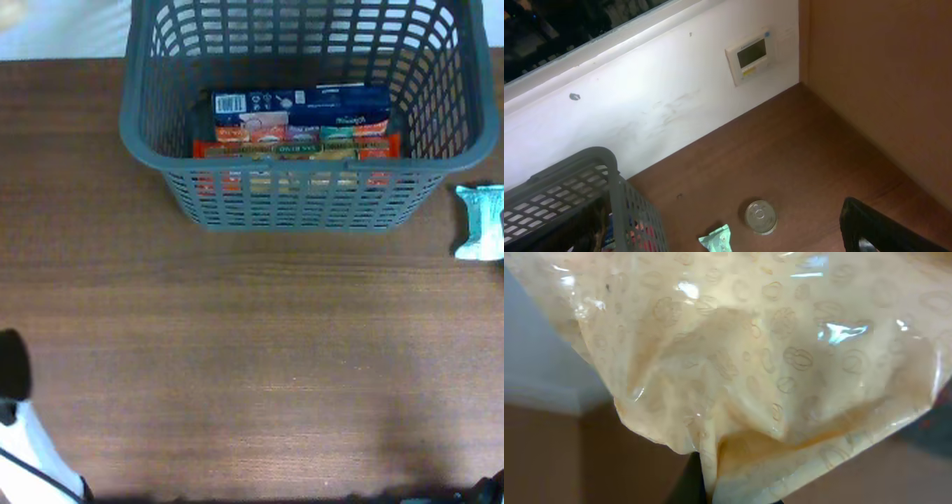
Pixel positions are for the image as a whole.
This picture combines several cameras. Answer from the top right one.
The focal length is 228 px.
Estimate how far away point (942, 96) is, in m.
0.37
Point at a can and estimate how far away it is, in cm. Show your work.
Location: (759, 215)
Endpoints: (751, 228), (772, 206)
Span in the image = sqrt((772 - 751)**2 + (228 - 206)**2) = 30 px
Physical span ~ 7.2 cm
Depth = focal length * physical span / span in the image = 228 * 7.2 / 30 = 54.7 cm
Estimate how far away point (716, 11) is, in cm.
46.9
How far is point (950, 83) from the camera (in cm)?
35.2
